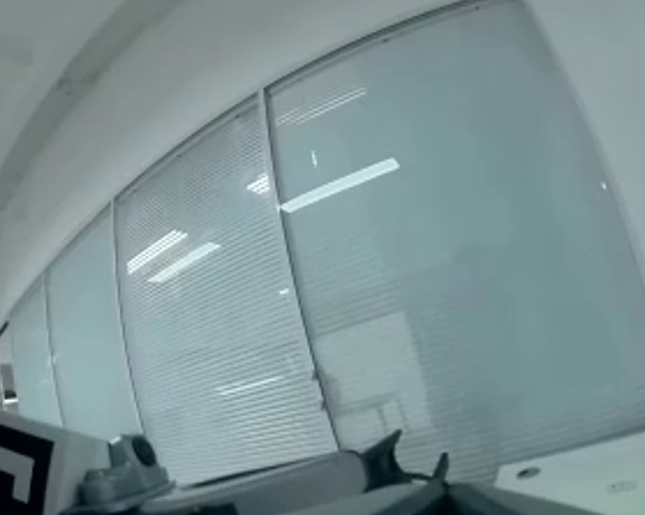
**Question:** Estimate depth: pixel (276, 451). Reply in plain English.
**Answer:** Looks like 3.9 feet.

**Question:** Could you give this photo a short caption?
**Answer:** Tilted view of an office glass partition

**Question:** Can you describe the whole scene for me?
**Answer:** The view is tilted and looks up at a row of framed glass panels in a pale indoor space, with bright strips of light showing in the glass and horizontal blinds on one panel. Dark gripper parts run along the bottom edge, and part of a black and white pattern shows in the lower left corner.

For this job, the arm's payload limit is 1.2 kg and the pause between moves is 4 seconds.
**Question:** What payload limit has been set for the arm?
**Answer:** The arm's payload limit is 1.2 kg.

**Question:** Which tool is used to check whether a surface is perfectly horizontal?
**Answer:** A spirit level

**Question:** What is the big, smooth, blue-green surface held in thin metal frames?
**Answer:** It is a glass partition wall divided into panels.

